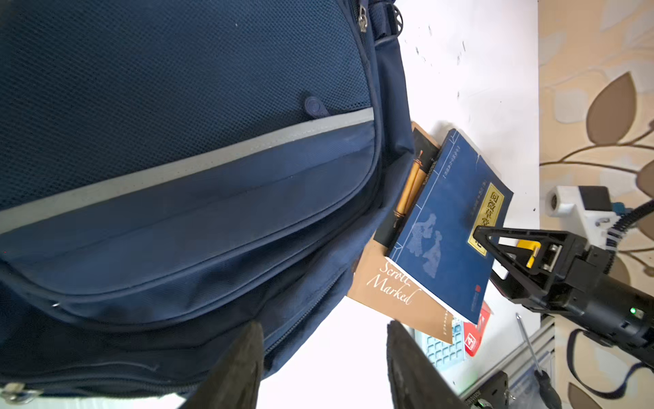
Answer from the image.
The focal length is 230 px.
Query: down or up in the image to bring the gripper closer to the bag at [207, 141]?
Result: up
Query: The bag at [207, 141] is the destination. Which way should the navy book be pushed: left or right?
Result: left
Query: Would you say the bag at [207, 141] is farther from the viewer than the navy book, or closer to the viewer?
Result: closer
